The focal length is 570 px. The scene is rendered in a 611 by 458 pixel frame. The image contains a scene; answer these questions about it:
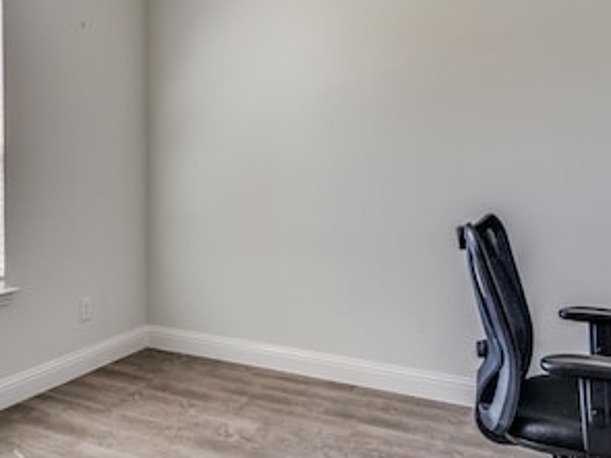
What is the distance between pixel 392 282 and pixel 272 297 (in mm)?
731

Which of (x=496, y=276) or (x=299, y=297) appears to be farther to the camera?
(x=299, y=297)

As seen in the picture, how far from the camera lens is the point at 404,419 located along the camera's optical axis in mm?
2915

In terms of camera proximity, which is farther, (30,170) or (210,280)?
(210,280)

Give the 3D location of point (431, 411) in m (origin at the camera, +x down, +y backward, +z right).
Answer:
(0.87, -3.02, 0.60)

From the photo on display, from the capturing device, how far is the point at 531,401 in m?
1.85

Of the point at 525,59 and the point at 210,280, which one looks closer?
the point at 525,59

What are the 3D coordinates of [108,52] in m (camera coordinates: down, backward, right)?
(-1.07, -3.30, -1.20)

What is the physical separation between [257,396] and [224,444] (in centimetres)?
53

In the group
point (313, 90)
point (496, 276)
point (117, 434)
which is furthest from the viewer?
point (313, 90)

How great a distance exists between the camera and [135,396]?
3.05 meters

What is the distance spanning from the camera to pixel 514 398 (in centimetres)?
172

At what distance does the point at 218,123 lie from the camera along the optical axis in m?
3.48

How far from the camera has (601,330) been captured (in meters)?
2.02

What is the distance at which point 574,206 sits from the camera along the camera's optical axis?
9.24 feet

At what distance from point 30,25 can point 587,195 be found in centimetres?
286

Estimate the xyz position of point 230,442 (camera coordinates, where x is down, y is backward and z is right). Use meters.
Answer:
(0.92, -2.63, -0.34)

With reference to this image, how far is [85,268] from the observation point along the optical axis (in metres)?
3.29

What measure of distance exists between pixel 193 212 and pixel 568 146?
6.99 ft

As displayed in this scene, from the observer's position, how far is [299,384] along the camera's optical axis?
130 inches

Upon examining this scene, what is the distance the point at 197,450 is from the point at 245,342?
1.06m

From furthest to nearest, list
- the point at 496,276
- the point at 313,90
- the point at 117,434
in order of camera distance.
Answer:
the point at 313,90
the point at 117,434
the point at 496,276

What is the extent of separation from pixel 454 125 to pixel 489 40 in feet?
1.46
